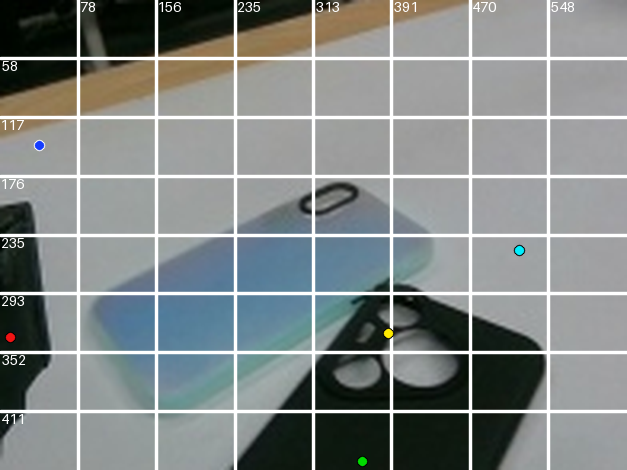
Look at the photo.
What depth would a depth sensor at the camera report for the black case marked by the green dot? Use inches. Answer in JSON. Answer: {"estimate_in": 9.3}
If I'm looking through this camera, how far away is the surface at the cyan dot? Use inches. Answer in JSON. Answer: {"estimate_in": 12.8}
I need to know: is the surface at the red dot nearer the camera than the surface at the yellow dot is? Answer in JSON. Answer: {"estimate": true}
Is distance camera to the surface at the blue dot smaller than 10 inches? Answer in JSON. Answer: {"estimate": false}
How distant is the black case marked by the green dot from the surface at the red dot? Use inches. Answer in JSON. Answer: {"estimate_in": 6.9}
